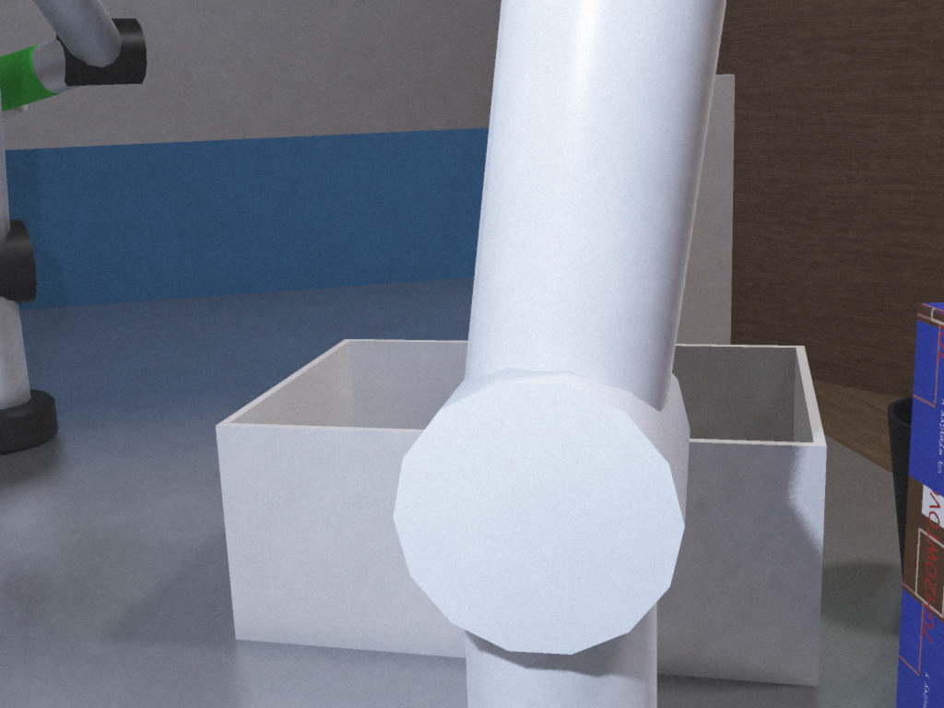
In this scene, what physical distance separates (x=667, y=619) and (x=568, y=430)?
0.247m

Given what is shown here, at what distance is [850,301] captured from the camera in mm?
4042

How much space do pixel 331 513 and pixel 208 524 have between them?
0.742 ft

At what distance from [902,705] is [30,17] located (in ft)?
11.446

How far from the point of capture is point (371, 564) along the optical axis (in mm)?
579

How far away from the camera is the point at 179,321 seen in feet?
4.819

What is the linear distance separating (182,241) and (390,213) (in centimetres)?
30.1

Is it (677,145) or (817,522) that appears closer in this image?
(677,145)

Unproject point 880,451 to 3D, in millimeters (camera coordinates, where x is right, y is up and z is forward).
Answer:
(1232, -293, 3408)

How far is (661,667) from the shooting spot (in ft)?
1.822

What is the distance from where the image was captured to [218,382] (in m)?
1.151

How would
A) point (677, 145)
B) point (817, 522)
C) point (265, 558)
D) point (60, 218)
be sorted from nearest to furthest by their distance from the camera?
point (677, 145) → point (817, 522) → point (265, 558) → point (60, 218)

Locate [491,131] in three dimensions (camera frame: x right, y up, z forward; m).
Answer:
(0.006, 0.070, 0.357)

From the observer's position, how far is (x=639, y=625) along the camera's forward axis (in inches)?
14.96

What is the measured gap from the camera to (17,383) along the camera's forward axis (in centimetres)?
95.7

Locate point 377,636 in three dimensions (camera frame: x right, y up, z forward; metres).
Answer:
(-0.049, -0.147, 0.588)

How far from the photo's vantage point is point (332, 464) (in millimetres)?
570

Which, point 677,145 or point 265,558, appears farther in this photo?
point 265,558

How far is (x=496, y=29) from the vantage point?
4527 millimetres

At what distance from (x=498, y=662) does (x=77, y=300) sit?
1.362m

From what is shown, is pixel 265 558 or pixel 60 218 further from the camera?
pixel 60 218

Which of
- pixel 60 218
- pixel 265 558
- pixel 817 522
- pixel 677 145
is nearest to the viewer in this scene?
pixel 677 145

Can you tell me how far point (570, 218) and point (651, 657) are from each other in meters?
0.160
